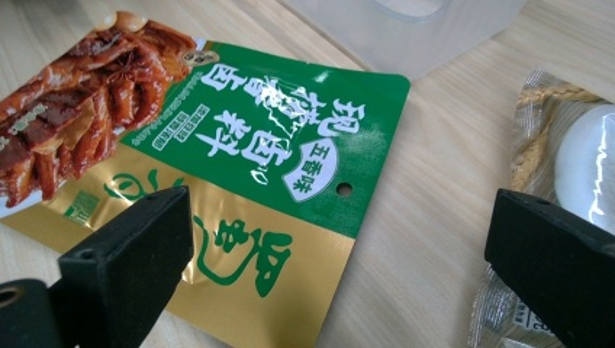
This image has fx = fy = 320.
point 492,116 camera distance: 7.6 inches
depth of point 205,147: 6.6 inches
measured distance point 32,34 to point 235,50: 6.5 inches
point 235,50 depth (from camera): 8.5 inches
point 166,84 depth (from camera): 7.5 inches
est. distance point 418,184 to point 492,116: 2.9 inches
